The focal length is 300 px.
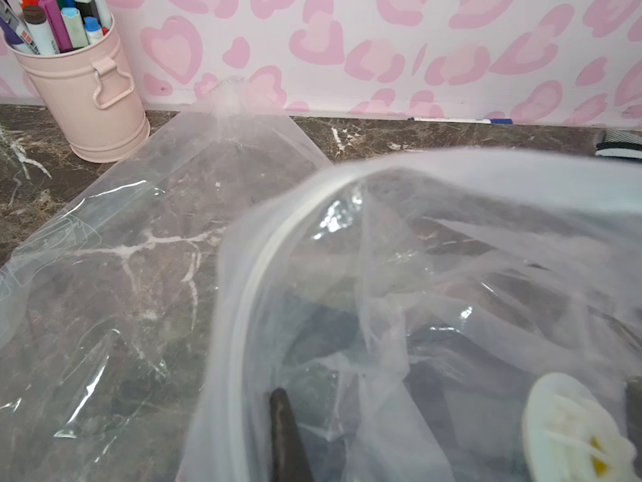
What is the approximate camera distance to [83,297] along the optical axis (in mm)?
235

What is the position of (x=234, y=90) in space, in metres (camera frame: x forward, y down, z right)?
(0.393, -0.192, -0.120)

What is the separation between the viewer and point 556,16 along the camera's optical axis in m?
0.393

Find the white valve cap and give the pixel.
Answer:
(578, 442)

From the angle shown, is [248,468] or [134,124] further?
[134,124]

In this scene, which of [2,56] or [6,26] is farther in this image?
[2,56]

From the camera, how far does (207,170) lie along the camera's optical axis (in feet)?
1.053

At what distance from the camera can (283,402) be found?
0.085m

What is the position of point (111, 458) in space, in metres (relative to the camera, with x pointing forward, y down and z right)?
(0.191, 0.142, -0.146)

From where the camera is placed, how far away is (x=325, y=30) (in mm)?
364

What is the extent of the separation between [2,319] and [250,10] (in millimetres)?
381

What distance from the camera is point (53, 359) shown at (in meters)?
0.208

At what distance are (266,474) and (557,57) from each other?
1.801 feet

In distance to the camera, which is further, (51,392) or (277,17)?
(277,17)

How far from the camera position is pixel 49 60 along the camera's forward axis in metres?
0.218

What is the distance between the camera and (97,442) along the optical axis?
0.193m

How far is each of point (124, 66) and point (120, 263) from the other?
0.185 m

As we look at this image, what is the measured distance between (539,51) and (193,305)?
0.500m
